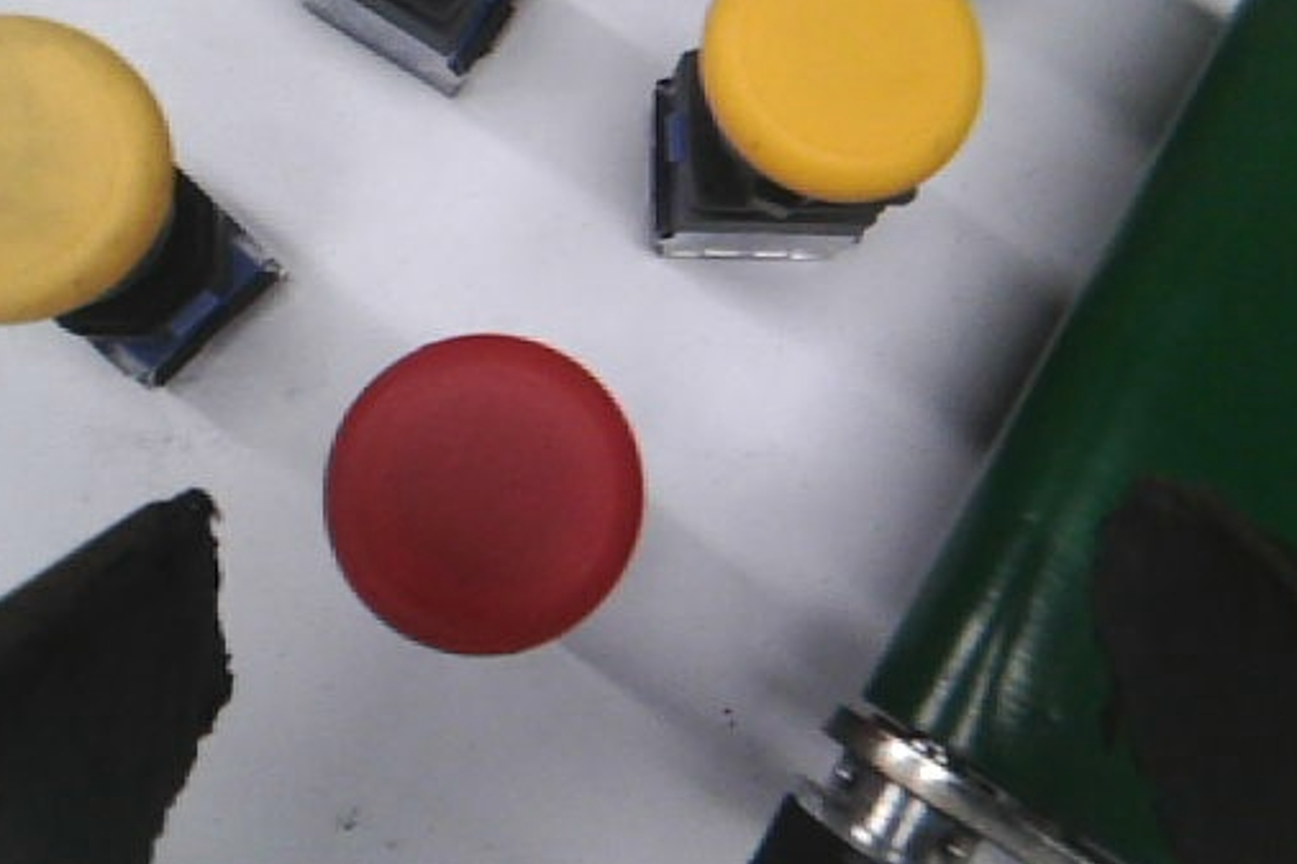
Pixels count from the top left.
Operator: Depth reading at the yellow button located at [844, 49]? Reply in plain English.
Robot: The depth is 16 centimeters.
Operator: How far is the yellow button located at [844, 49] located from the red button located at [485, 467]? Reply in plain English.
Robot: It's about 7 centimeters.
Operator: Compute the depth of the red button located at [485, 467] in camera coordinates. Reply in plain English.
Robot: Its depth is about 15 centimeters.
